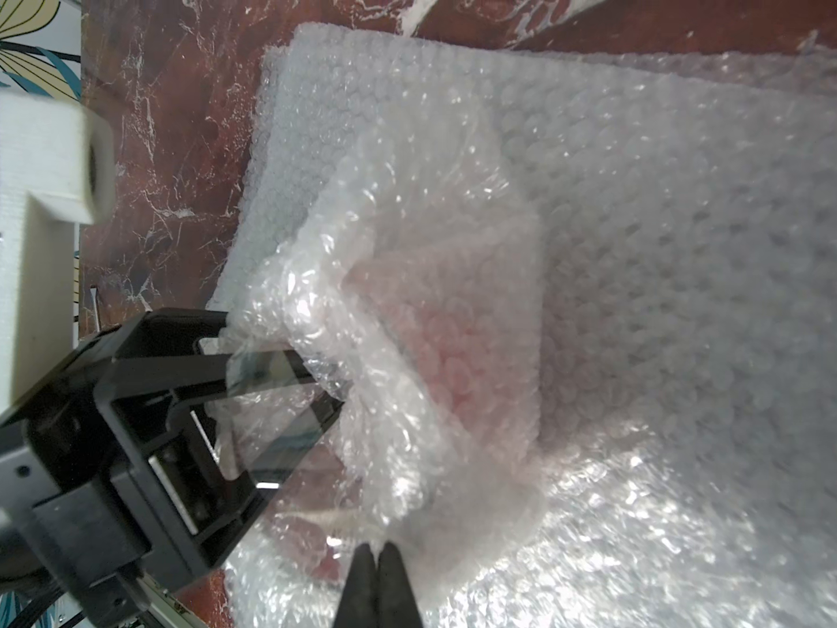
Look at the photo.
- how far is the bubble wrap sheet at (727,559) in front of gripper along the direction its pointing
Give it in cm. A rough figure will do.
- about 2 cm
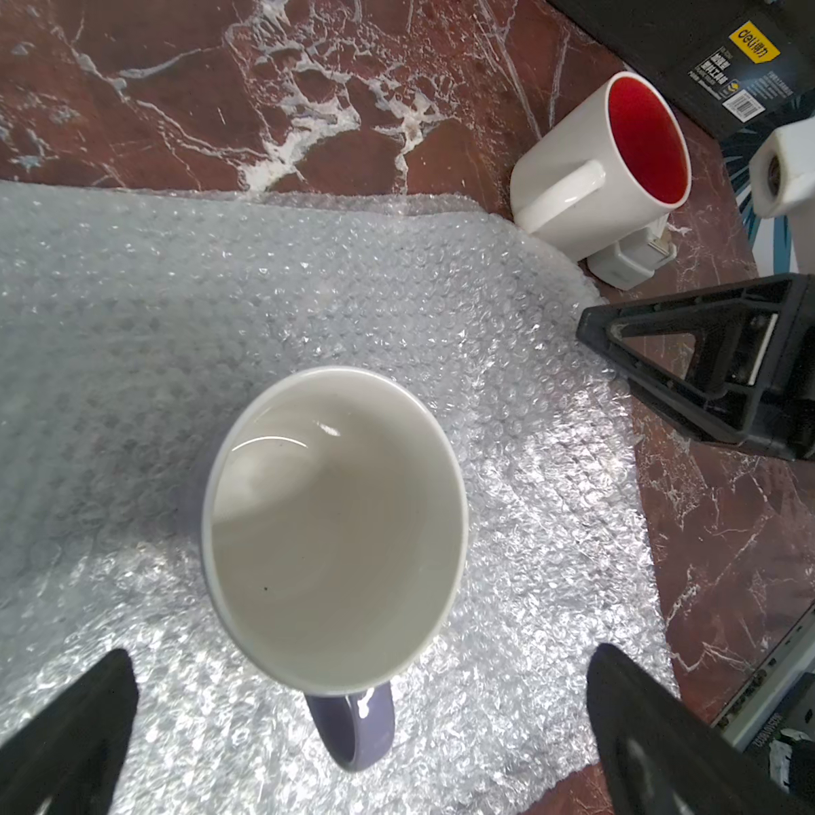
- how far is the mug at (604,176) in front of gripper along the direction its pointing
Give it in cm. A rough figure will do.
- about 23 cm
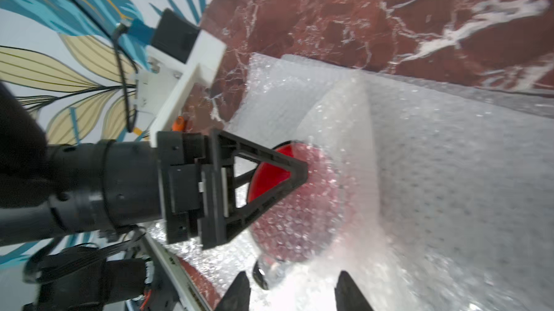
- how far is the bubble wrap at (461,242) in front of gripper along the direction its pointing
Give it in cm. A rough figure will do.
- about 6 cm
